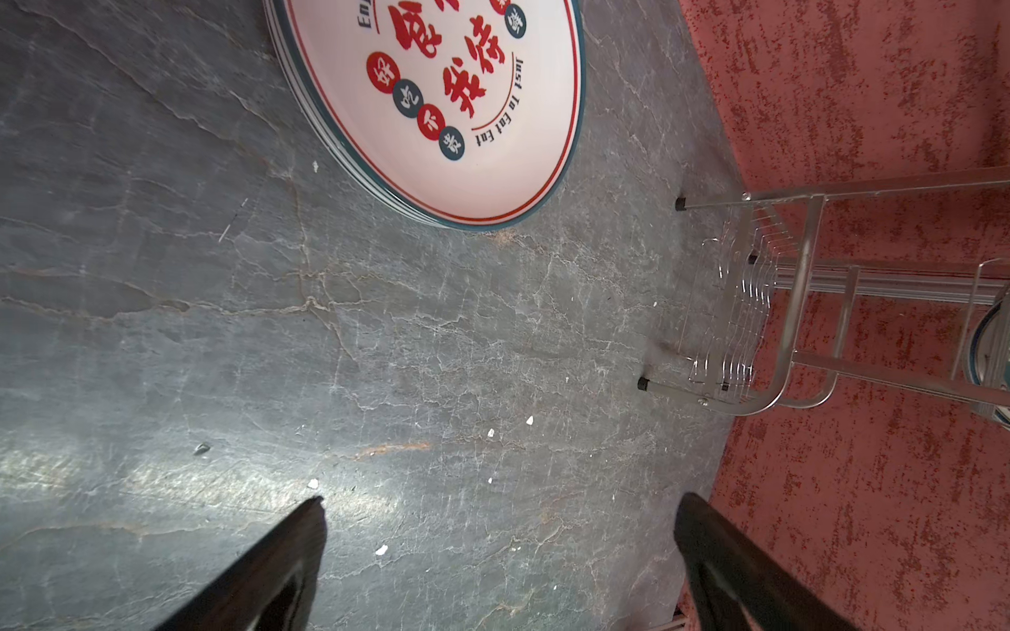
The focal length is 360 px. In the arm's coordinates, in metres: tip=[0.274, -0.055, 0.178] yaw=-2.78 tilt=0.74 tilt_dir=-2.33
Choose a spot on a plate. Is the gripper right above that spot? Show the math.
Plate: pixel (436, 90)
Where the gripper would land: (330, 362)
Offset right in the picture ≈ 0.062 m
Offset up in the picture ≈ 0.152 m
Picture right, in the arm's axes = (cos(yaw), sin(yaw)) = (cos(-2.78), sin(-2.78)) = (-0.935, -0.354)
Picture up, in the arm's axes = (-sin(yaw), cos(yaw)) = (0.354, -0.935)
Move = offset right × picture right + offset up × picture up = 0.062 × (-0.935, -0.354) + 0.152 × (0.354, -0.935) = (-0.004, -0.164) m
New position = tip + move = (0.274, -0.055) + (-0.004, -0.164) = (0.270, -0.219) m
Length of the move = √((-0.004)² + (-0.164)²) = 0.164 m
Lined up (within 0.02 m)? 0.164 ≥ 0.02, so no
